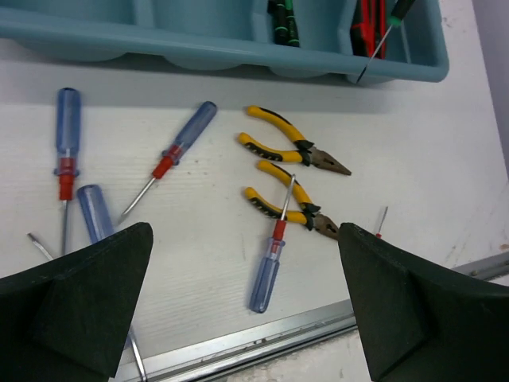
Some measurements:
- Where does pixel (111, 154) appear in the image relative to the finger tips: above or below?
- In the image, pixel (111, 154) is above the finger tips.
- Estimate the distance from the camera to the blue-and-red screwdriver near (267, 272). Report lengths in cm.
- I'd estimate 33.5 centimetres.
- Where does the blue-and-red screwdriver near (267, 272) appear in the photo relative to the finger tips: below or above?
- In the photo, the blue-and-red screwdriver near (267, 272) is below the finger tips.
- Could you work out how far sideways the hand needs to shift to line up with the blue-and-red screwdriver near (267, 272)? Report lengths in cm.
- My estimate is 1.8 centimetres to the right.
